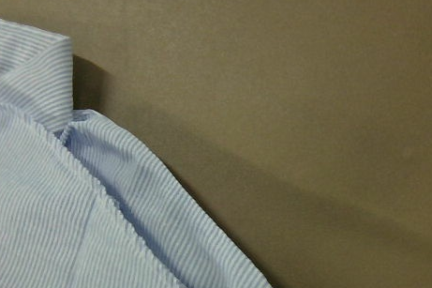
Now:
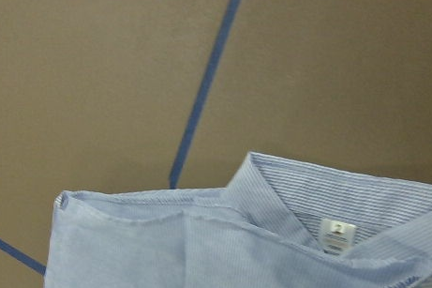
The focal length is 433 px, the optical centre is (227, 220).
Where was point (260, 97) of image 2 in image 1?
out of view
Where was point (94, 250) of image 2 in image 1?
out of view
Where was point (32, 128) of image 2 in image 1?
out of view
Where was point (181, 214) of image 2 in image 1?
out of view
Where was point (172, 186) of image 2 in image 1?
out of view
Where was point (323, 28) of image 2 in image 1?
out of view
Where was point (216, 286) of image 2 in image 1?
out of view
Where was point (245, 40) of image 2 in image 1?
out of view
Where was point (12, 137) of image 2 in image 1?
out of view
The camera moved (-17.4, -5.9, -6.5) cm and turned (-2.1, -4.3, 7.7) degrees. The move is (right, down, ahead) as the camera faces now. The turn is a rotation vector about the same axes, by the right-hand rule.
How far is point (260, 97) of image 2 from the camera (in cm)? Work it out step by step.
Same point in image 1: out of view, so can't triangulate
Estimated depth: about 34.9 cm
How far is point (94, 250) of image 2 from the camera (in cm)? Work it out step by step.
Same point in image 1: out of view, so can't triangulate
Estimated depth: about 40.4 cm
